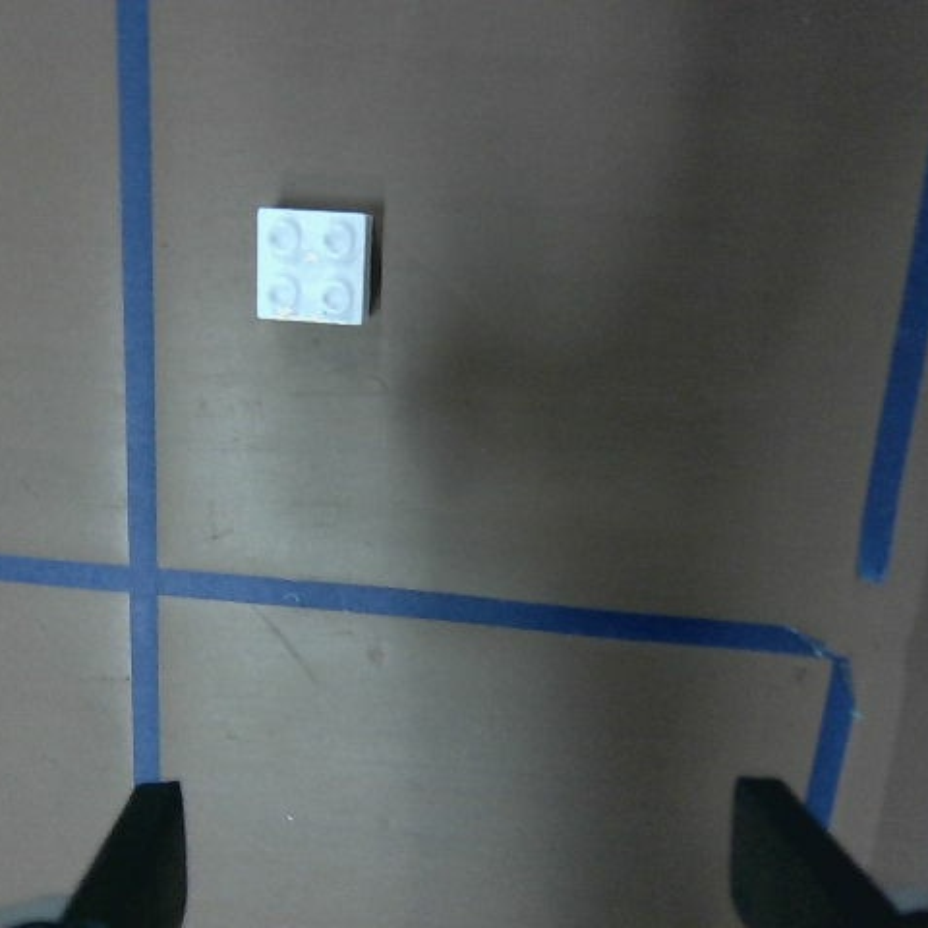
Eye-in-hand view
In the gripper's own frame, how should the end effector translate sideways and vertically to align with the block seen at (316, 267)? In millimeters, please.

Move 36 mm left and 104 mm up.

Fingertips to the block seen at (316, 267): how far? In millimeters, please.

It's 160 mm.

